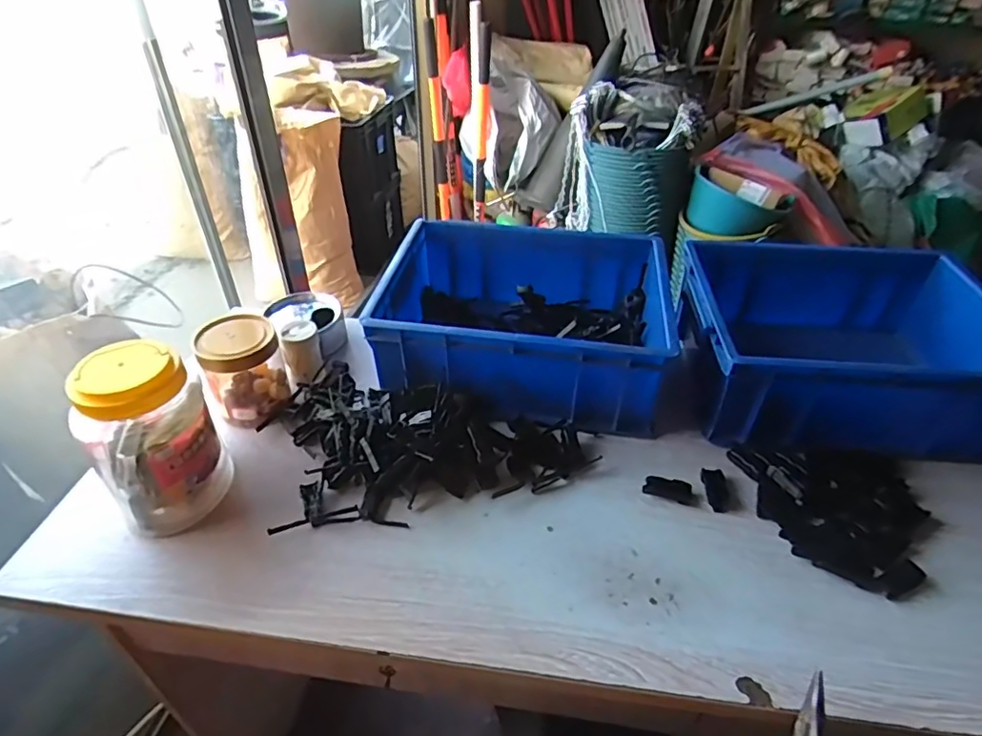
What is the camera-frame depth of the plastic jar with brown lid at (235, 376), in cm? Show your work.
Edges: (220, 317), (268, 418)
Actual span across the view ≈ 12.9 cm
Span in pixels = √((268 - 220)² + (418 - 317)²) = 112 px
Focal length ≈ 570 px
Depth = focal length · actual span / span in pixels = 570 · 12.9 / 112 = 65.7 cm
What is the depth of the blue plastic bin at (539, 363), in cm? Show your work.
Edges: (358, 317), (678, 344)
Actual span across the view ≈ 41.1 cm
Span in pixels = √((678 - 358)² + (344 - 317)²) = 321 px
Depth = focal length · actual span / span in pixels = 570 · 41.1 / 321 = 73.0 cm
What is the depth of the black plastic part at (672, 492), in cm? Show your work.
Edges: (642, 486), (697, 501)
Actual span across the view ≈ 5.9 cm
Span in pixels = √((697 - 642)² + (501 - 486)²) = 57 px
Depth = focal length · actual span / span in pixels = 570 · 5.9 / 57 = 59.0 cm
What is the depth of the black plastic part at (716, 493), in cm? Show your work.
Edges: (709, 469), (723, 513)
Actual span across the view ≈ 4.8 cm
Span in pixels = √((723 - 709)² + (513 - 469)²) = 46 px
Depth = focal length · actual span / span in pixels = 570 · 4.8 / 46 = 59.5 cm
